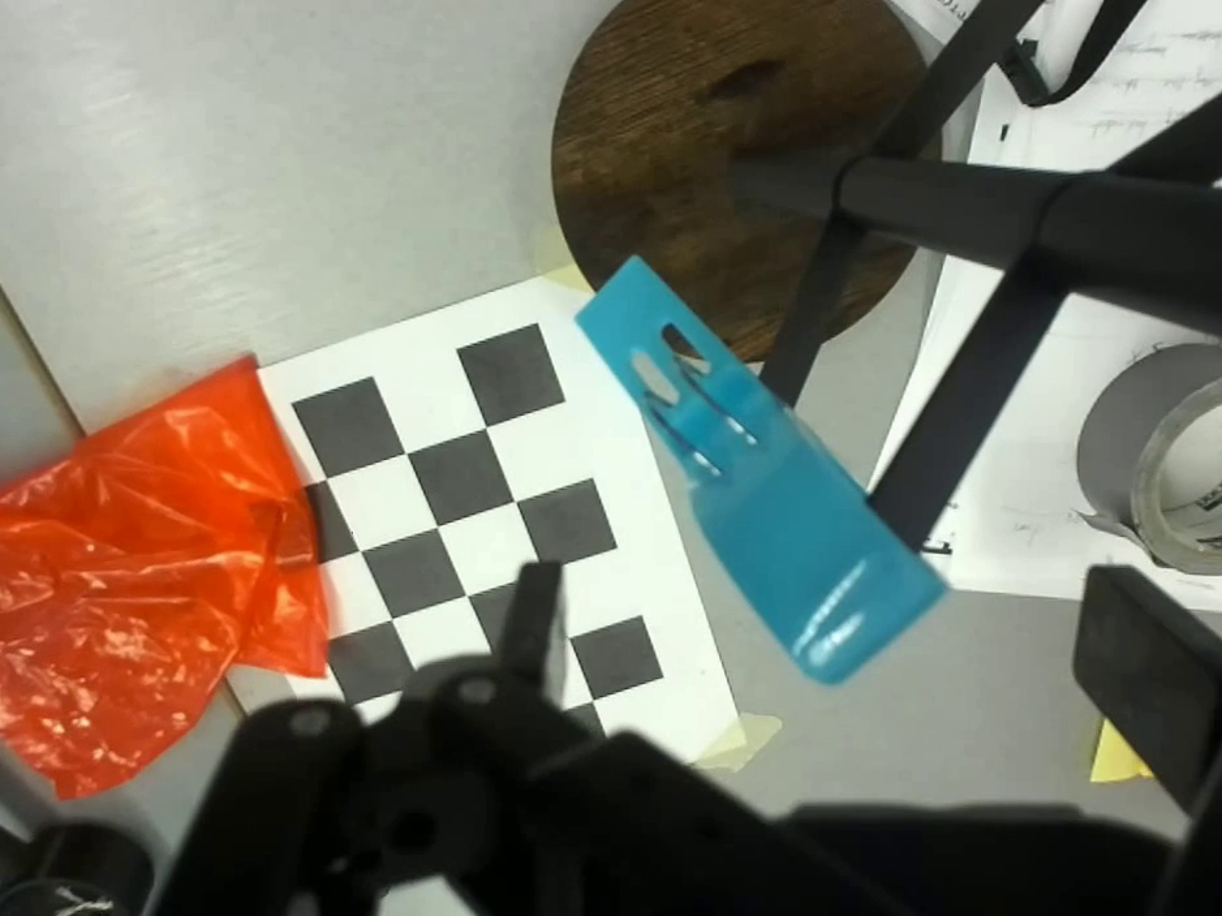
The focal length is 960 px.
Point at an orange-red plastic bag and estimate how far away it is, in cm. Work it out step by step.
Location: (77, 594)
Edges: (41, 470), (165, 748)
Size in the image = √((165 - 41)² + (748 - 470)²) = 304 px
True size ≈ 14.9 cm
Depth = focal length · true size / size in the image = 960 · 14.9 / 304 = 47.1 cm
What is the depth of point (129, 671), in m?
0.455
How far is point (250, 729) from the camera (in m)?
0.108
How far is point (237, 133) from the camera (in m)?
0.399
